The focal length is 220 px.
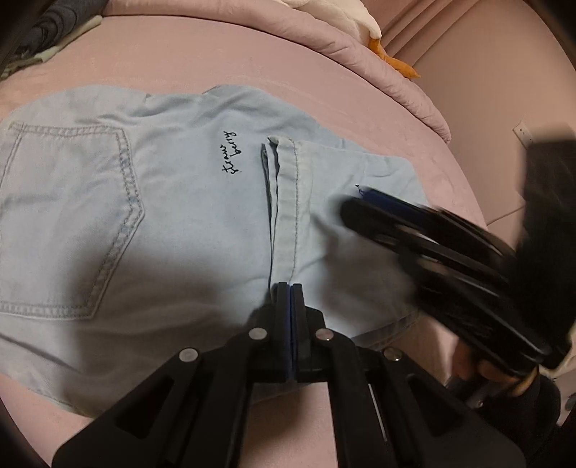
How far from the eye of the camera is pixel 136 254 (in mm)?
94

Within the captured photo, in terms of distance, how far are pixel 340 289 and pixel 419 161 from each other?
342 millimetres

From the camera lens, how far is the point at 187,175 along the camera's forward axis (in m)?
0.125

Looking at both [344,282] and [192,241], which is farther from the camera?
[344,282]

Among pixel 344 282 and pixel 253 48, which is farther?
pixel 253 48

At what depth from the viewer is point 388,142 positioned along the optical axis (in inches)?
11.83

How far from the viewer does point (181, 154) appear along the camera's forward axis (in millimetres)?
130

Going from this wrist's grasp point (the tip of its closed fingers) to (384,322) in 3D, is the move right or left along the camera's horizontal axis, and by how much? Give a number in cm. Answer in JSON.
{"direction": "right", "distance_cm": 7.2}

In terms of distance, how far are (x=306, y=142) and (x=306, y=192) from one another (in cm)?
5.3

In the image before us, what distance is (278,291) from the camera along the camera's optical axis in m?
0.112

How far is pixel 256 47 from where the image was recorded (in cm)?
25.8

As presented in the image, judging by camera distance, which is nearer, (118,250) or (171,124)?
(118,250)

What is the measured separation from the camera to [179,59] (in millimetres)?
166

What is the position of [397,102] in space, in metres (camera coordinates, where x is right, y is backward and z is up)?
(0.322, -0.503, 0.389)

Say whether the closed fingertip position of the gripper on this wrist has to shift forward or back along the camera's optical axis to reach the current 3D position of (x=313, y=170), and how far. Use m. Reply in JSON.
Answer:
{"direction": "forward", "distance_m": 0.038}

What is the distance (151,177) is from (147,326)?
0.282 ft

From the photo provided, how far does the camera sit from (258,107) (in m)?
0.181

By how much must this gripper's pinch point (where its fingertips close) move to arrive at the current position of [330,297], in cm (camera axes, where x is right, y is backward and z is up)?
(2.9, -1.1, -0.7)

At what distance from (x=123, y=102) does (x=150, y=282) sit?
0.493 feet

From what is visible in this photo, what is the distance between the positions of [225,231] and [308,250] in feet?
0.180

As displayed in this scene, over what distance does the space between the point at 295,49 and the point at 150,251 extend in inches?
17.64

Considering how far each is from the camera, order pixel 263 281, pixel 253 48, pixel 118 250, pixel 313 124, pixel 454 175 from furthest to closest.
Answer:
pixel 454 175
pixel 253 48
pixel 313 124
pixel 263 281
pixel 118 250

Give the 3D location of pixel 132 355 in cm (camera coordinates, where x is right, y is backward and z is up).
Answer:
(-7.5, -7.4, -5.8)

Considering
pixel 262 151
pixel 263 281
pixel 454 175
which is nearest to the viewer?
pixel 263 281

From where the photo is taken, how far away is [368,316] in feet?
0.462

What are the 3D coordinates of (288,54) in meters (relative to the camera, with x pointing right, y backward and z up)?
(0.002, -0.297, 0.321)

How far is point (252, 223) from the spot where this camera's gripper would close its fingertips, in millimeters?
47
